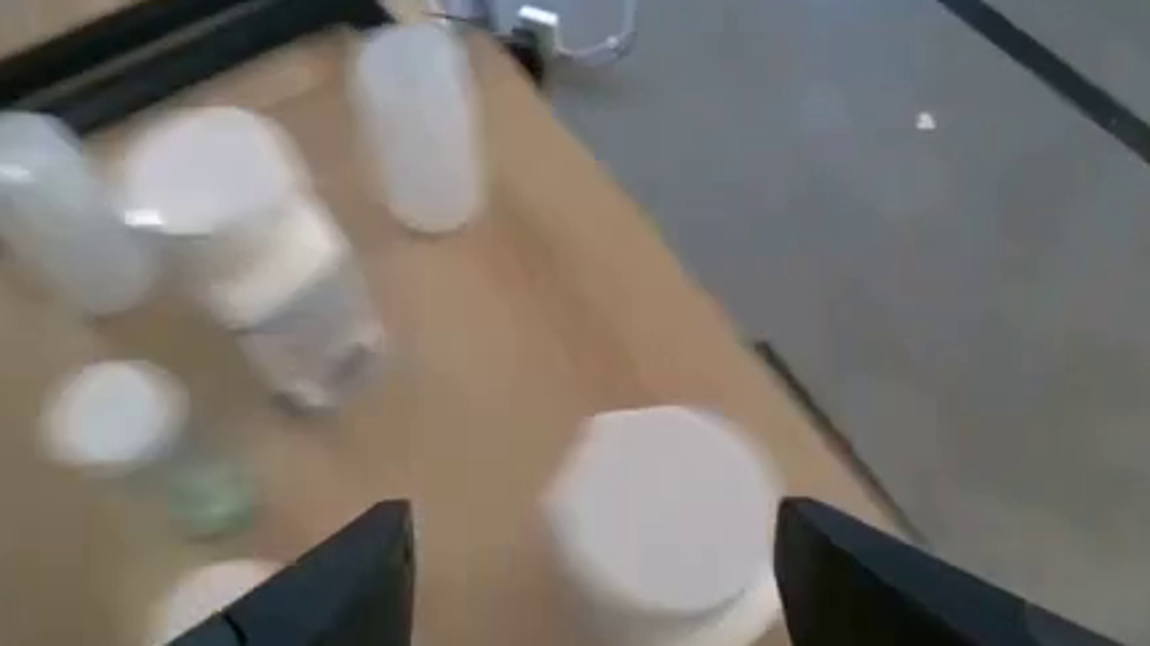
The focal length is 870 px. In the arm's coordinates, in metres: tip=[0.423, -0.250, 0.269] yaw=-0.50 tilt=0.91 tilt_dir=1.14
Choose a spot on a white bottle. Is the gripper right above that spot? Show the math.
White bottle: pixel (663, 545)
Going straight down, the gripper lands at: (608, 638)
Offset right in the picture ≈ 0.010 m
Offset up in the picture ≈ 0.013 m
Picture right, in the arm's axes = (cos(yaw), sin(yaw)) = (cos(-0.50), sin(-0.50)) = (0.878, -0.479)
Picture up, in the arm's axes = (-sin(yaw), cos(yaw)) = (0.479, 0.878)
Move = offset right × picture right + offset up × picture up = 0.010 × (0.878, -0.479) + 0.013 × (0.479, 0.878) = (0.015, 0.007) m
Goal = tip + move = (0.423, -0.250) + (0.015, 0.007) = (0.438, -0.243) m
Distance to move = √(0.015² + 0.007²) = 0.017 m
Lined up (within 0.02 m)? 0.017 < 0.02, so yes
